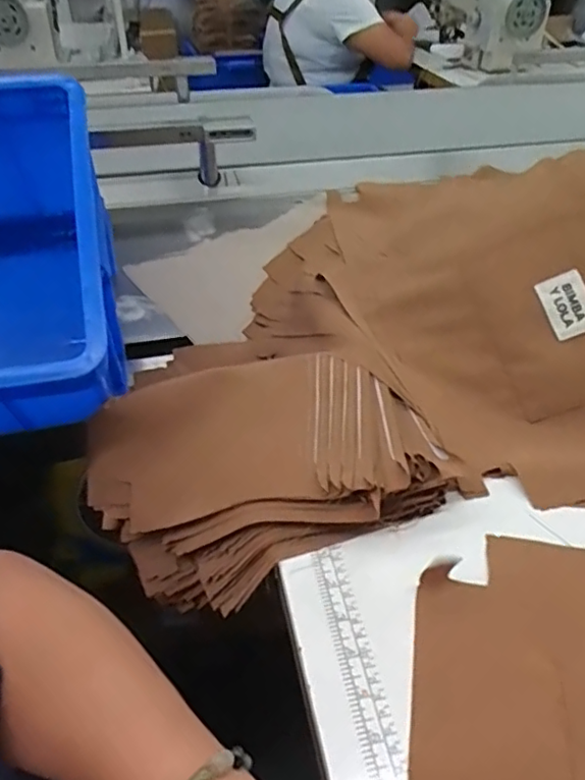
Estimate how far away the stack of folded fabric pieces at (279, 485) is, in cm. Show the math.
Endpoints: (105, 527), (386, 384)
Real size ≈ 28.1 cm
Size in the image = √((386 - 105)² + (527 - 384)²) = 315 px
Focal length ≈ 590 px
Distance from the camera = focal length × real size / size in the image = 590 × 28.1 / 315 = 52.6 cm
